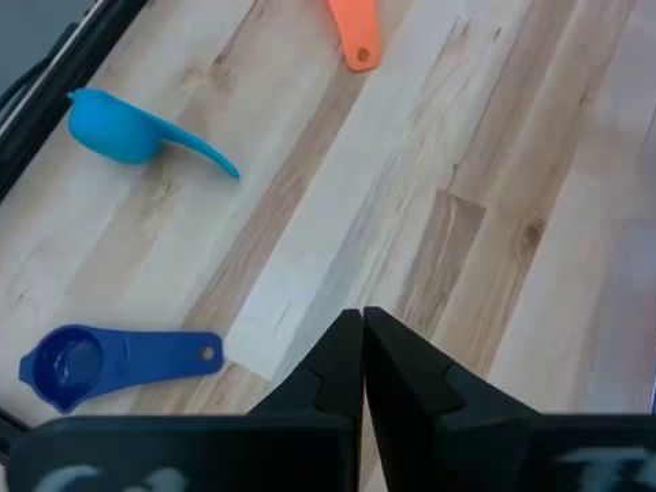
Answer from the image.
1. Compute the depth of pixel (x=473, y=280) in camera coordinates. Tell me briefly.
32.3cm, roughly.
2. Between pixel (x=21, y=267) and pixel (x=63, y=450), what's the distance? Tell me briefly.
Looks like 38.1cm.
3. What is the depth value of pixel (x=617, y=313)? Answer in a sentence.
That's 31.1cm.
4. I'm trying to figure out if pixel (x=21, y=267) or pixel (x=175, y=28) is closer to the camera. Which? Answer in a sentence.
The closer one is pixel (x=21, y=267).
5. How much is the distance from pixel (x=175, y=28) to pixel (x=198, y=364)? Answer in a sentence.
It's about 30.4cm.
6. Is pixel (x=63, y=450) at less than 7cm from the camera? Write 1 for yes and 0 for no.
1
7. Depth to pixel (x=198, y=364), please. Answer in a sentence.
Its depth is about 30.6cm.
